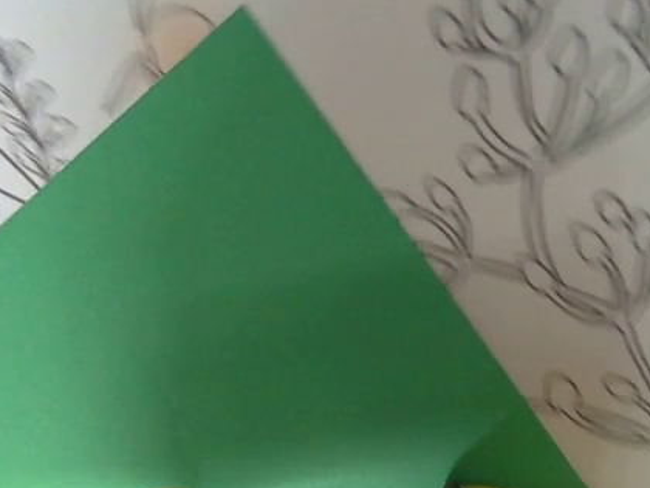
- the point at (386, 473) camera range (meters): 0.090
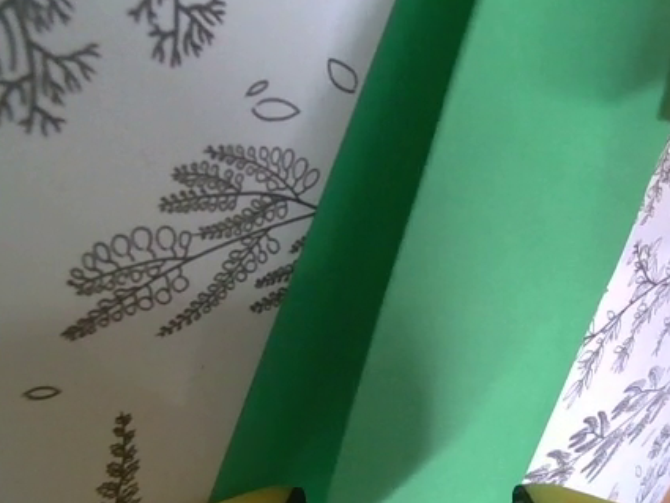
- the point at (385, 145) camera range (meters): 0.085
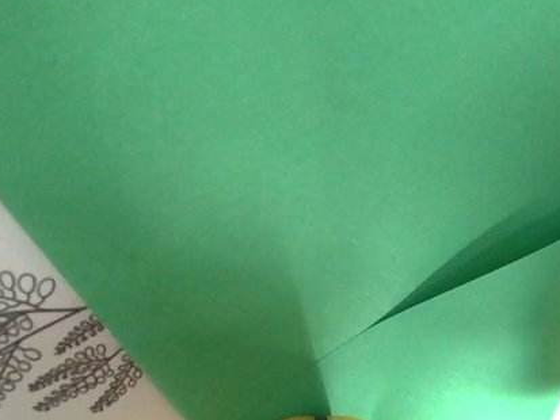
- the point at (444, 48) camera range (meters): 0.080
